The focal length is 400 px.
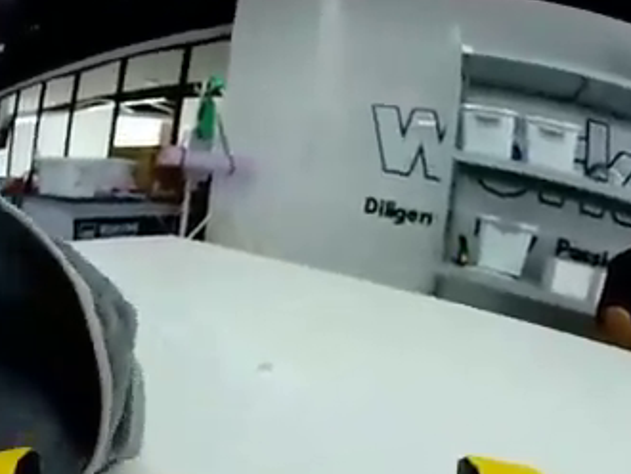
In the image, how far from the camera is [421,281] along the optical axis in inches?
101.34

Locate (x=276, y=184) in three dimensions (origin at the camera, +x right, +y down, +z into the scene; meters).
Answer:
(-0.268, -0.371, 2.834)

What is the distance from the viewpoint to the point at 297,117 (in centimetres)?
276.4

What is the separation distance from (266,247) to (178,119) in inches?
81.18

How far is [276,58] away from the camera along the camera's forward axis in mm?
2772

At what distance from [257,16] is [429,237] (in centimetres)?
205.0

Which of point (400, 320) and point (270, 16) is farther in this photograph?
point (270, 16)

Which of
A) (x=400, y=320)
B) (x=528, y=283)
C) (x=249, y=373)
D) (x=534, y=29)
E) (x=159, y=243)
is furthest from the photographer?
(x=534, y=29)

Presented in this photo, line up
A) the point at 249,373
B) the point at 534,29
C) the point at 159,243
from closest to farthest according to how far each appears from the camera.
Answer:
the point at 249,373 → the point at 159,243 → the point at 534,29

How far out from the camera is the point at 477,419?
352 millimetres

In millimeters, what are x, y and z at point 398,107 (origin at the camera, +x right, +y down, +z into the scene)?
(578, -864, 2599)

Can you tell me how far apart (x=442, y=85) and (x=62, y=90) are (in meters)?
5.22

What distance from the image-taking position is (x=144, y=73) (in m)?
4.21

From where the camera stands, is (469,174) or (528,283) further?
(469,174)

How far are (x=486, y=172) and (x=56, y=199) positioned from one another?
2.66m

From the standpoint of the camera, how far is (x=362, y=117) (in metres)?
2.69

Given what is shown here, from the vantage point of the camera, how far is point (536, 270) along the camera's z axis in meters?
2.29

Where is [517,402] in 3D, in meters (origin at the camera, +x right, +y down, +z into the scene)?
(0.243, 0.180, 0.403)

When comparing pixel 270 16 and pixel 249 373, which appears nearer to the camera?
pixel 249 373

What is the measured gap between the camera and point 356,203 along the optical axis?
107.53 inches

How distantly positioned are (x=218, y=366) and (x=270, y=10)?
9.883 feet

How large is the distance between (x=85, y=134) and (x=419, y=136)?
4.32 metres

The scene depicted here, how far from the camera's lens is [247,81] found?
2.85 meters
